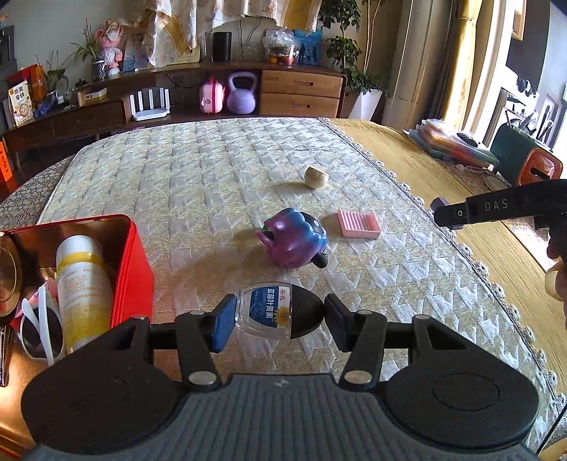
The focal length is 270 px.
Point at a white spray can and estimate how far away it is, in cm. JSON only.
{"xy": [83, 284], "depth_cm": 13.9}
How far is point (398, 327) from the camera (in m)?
0.087
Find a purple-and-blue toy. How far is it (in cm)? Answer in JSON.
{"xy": [294, 241], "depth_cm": 20.5}
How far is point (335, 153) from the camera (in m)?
0.426
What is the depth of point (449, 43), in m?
1.080
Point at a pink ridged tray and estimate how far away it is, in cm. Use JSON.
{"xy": [360, 223], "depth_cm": 28.4}
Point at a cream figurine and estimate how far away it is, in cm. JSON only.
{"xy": [315, 177], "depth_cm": 32.1}
